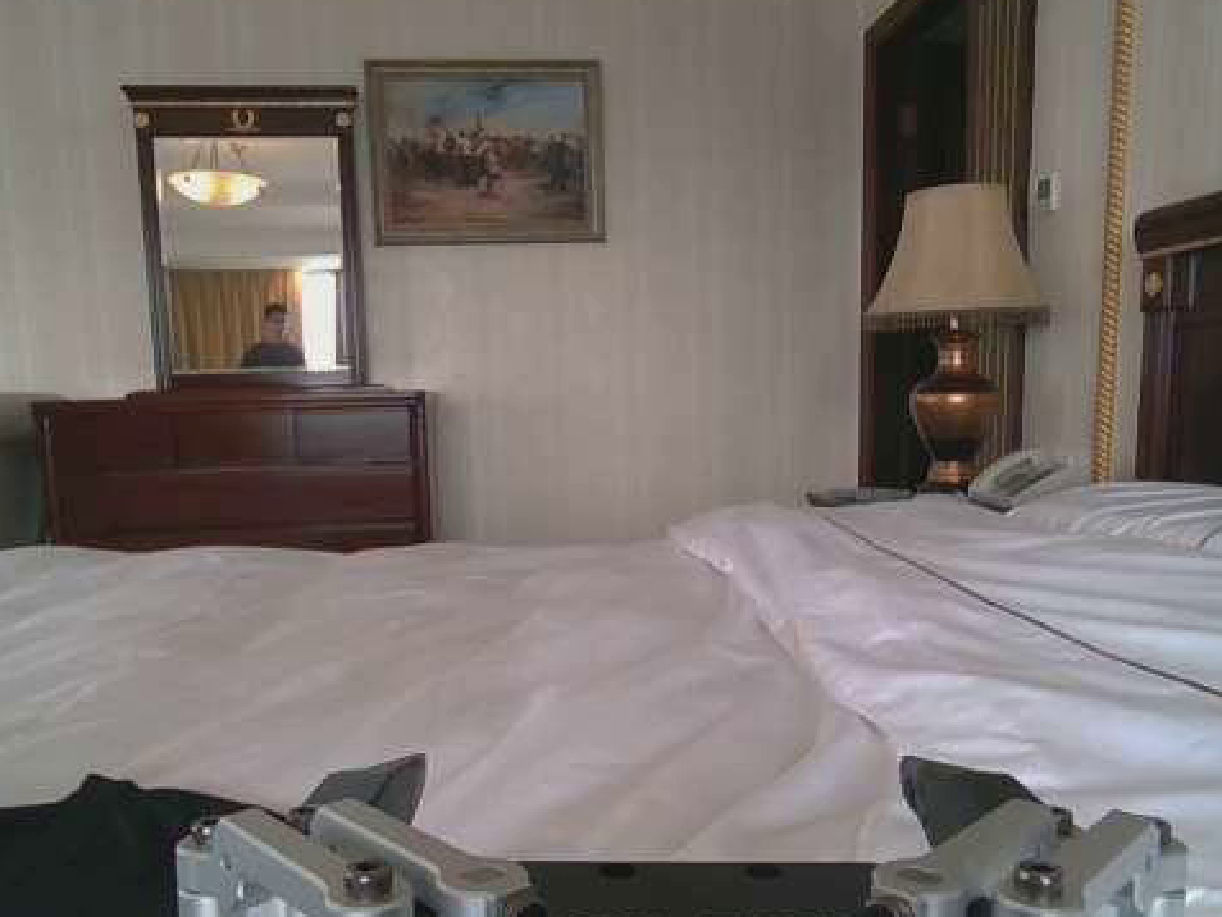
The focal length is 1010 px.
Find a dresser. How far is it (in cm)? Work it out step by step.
Pixel: (188, 467)
Edge pixels: (42, 468), (426, 468)
Span in the image = 426 - 42 = 384 px
Real span ≈ 115.3 cm
Depth = focal length × real span / span in the image = 1010 × 115.3 / 384 = 303.3 cm
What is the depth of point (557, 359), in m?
3.61
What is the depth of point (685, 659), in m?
0.90
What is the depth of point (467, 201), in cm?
348.6
